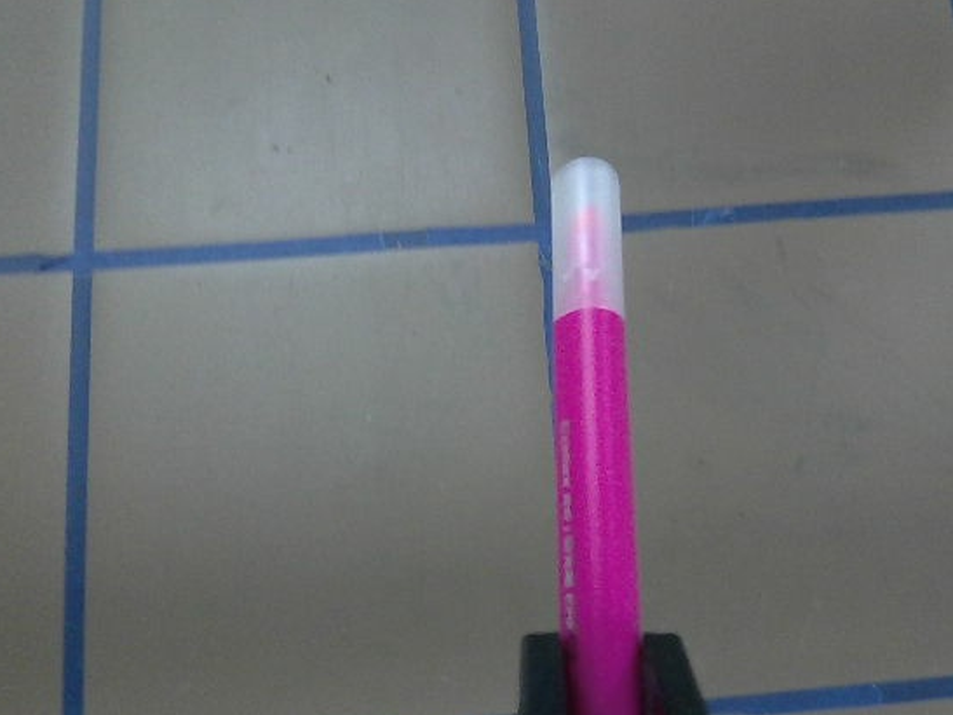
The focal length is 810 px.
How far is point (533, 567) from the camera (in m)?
0.39
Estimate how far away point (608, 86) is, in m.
0.44
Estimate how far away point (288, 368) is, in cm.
40.9
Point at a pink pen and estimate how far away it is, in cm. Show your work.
Pixel: (598, 572)
Edges: (558, 487), (633, 484)
Apparent size = sqrt((633 - 558)^2 + (487 - 484)^2) = 75 px
Actual size ≈ 1.4 cm
Distance from the camera = focal length * actual size / apparent size = 810 * 1.4 / 75 = 15.1 cm
